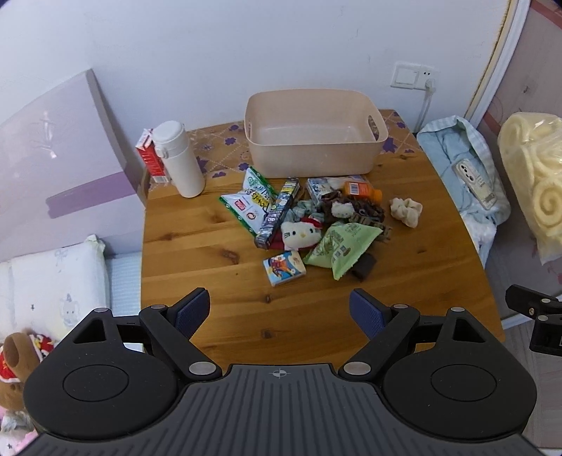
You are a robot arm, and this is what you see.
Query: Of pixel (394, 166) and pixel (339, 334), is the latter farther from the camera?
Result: no
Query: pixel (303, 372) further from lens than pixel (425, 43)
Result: no
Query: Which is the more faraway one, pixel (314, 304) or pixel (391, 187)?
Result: pixel (391, 187)
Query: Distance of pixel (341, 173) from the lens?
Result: 575 mm
